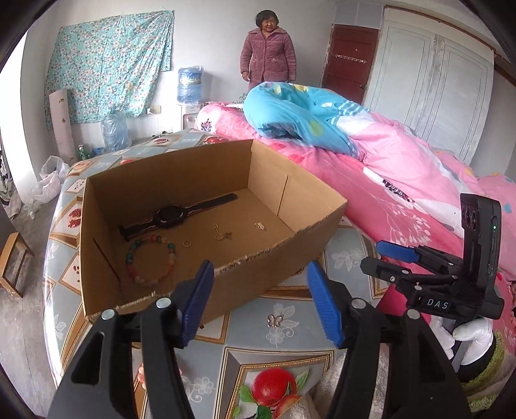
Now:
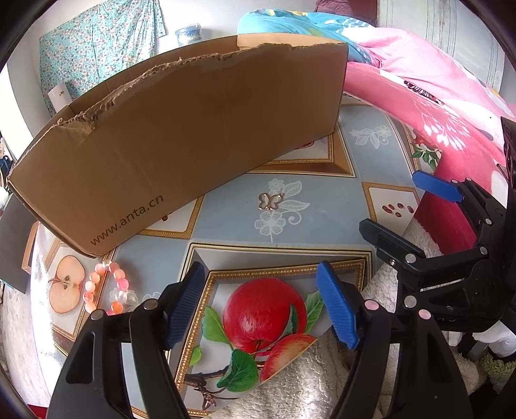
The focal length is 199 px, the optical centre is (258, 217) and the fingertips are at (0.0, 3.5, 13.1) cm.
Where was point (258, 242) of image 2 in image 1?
[269, 348]
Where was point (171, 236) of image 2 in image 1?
[211, 341]
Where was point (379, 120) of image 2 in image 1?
[355, 243]
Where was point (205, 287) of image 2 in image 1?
[239, 374]
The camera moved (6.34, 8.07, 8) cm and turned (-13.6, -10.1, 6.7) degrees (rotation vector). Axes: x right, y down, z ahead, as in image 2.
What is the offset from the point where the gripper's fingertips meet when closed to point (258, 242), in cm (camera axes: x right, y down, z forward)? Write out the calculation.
Same point in image 1: (269, 348)
Lens distortion: too large to triangulate
Depth by eye ≈ 13.7 cm
Right of the camera = (x − centre x) × depth / focal length = (258 − 258) × 13.7 / 199 = 0.0 cm
Down from the camera = (y − centre y) × depth / focal length = (242 − 217) × 13.7 / 199 = 1.7 cm
Offset = (right, down, depth) − fingertips = (0.0, 1.7, 13.7) − (0.0, 3.5, 13.1) = (0.0, -1.8, 0.6) cm
Between the fingers? maybe
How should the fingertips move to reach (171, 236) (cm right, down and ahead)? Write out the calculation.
Same point in image 1: (211, 341)
Lens distortion: large, but it mostly cancels out here
Corrected for the turn = (211, 341) rotated by (13.6, 10.1, -6.7) degrees = (260, 283)
Shift in x = 260 − 171 = 89 px
Pixels from centre = 260 − 258 = 2 px
Depth = (focal length × move right − pixels from centre × move ahead) / shift = (199 × 6.34 − 2 × 8) / 89 = (1261.66 − 16) / 89 = 1245.66 / 89 = 14.0 cm
Right of the camera ≈ -6.5 cm
Down from the camera ≈ 1.4 cm
Offset = (right, down, depth) − fingertips = (-6.5, 1.4, 14.0) − (0.0, 3.5, 13.1) = (-6.5, -2.1, 0.9) cm
Between the fingers? no
